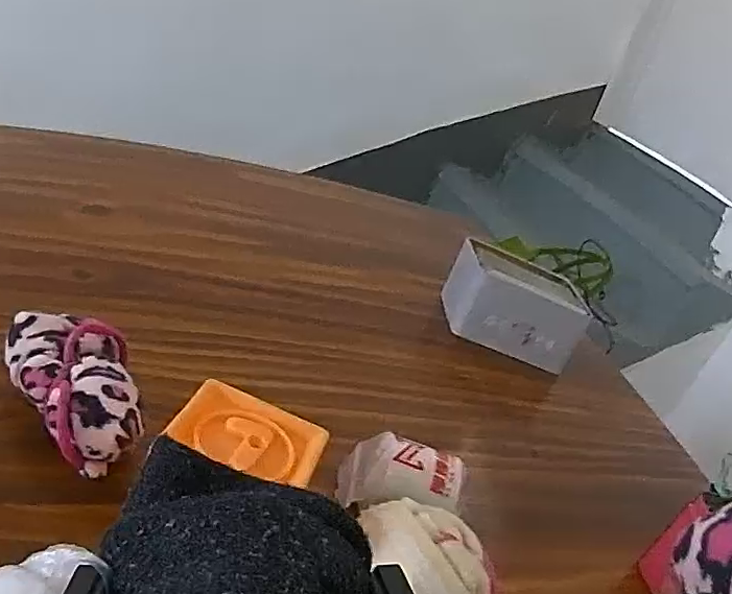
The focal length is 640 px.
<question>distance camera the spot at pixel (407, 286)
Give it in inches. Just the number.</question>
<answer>22.0</answer>
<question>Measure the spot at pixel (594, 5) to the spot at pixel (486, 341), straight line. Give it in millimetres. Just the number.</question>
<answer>1839</answer>
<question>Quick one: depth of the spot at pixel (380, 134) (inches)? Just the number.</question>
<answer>77.1</answer>
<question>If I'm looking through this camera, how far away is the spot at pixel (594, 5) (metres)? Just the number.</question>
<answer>1.885</answer>
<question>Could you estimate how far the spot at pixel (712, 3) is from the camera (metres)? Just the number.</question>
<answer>1.647</answer>
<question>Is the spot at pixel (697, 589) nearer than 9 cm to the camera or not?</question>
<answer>No</answer>
